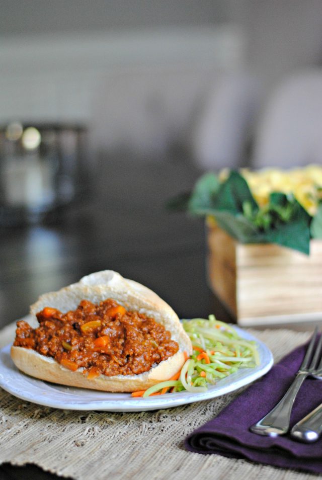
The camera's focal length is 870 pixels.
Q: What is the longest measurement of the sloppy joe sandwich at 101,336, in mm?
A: 145 millimeters
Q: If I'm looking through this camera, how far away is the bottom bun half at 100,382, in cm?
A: 70.6 centimeters
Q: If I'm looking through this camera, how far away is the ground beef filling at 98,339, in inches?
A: 28.4 inches
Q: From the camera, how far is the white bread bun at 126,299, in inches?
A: 29.8 inches
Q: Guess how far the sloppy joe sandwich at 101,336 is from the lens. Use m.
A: 0.728 meters
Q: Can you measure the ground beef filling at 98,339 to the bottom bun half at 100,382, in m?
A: 0.036 meters
